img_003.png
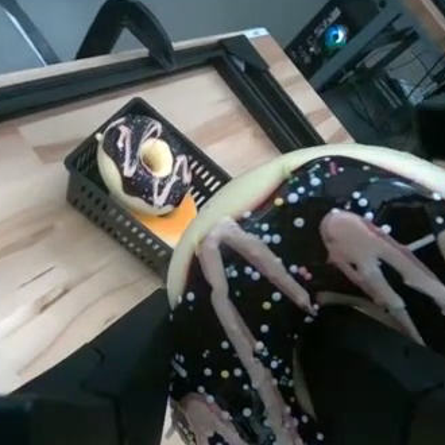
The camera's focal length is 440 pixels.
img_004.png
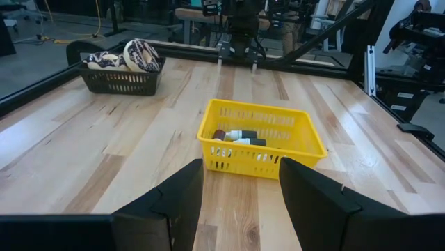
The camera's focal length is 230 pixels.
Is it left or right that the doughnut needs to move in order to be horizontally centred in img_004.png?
right
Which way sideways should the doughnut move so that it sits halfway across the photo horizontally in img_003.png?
left
